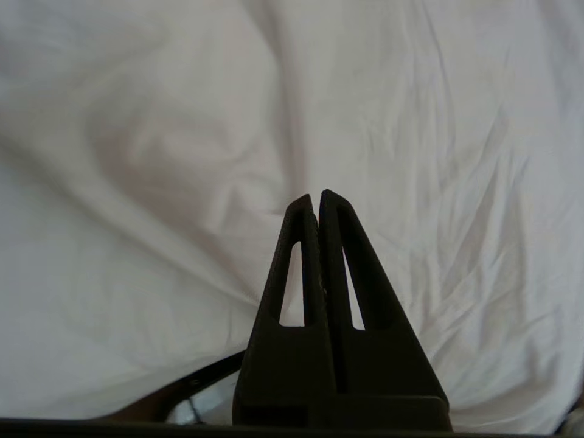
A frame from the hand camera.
Prompt: How far back from the lens is the spot at column 574, row 275?
Response: 12.2 inches

Prompt: How far back from the lens is the spot at column 412, row 115?
Response: 10.4 inches

Prompt: How far back from the lens is the spot at column 107, row 95?
Response: 7.8 inches

Prompt: How far back from the lens is the spot at column 66, row 403?
Response: 10.4 inches

Prompt: How far back from the lens is the spot at column 295, row 83?
Response: 9.6 inches

